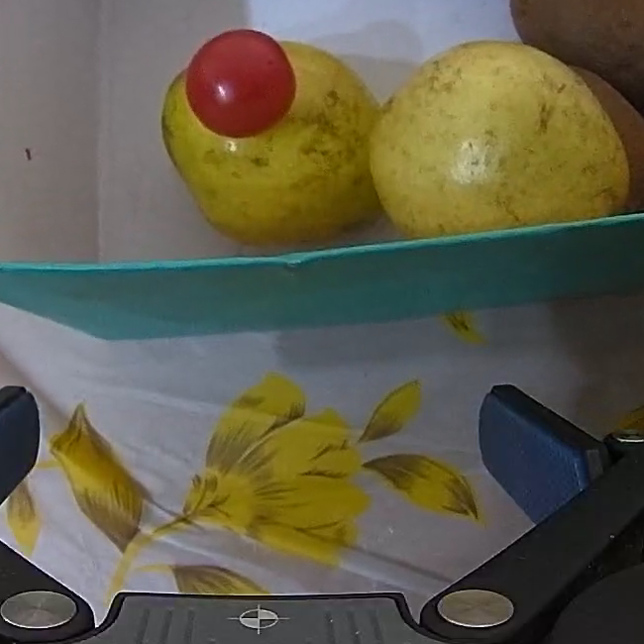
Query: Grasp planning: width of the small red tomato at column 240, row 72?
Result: Looks like 2.6 cm.
